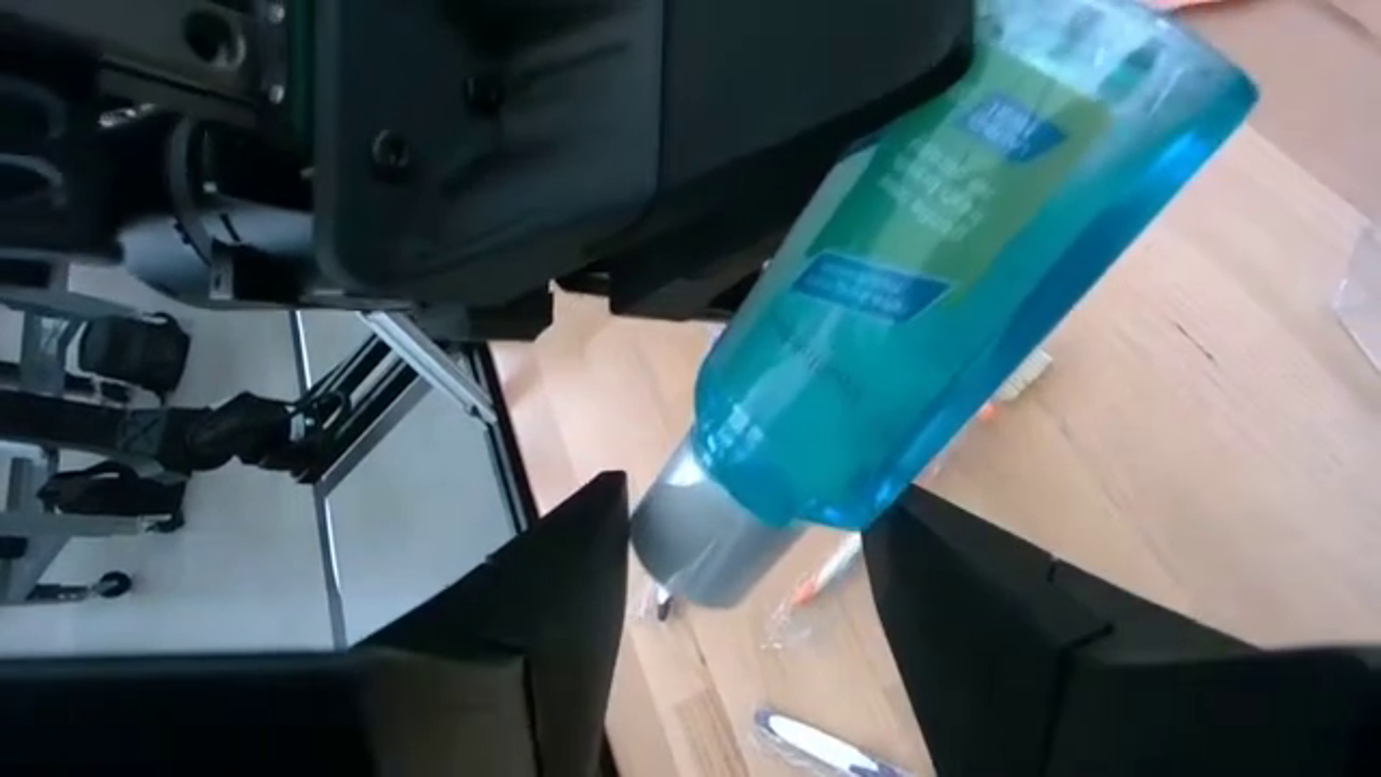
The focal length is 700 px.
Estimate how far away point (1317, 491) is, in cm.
26.8
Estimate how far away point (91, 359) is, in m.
3.247
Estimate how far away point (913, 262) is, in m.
0.072
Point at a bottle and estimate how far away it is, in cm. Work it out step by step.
Position in the image: (972, 216)
Edges: (811, 198), (1004, 374)
Size in the image = √((1004 - 811)² + (374 - 198)²) = 261 px
True size ≈ 2.8 cm
Depth = focal length × true size / size in the image = 700 × 2.8 / 261 = 7.5 cm
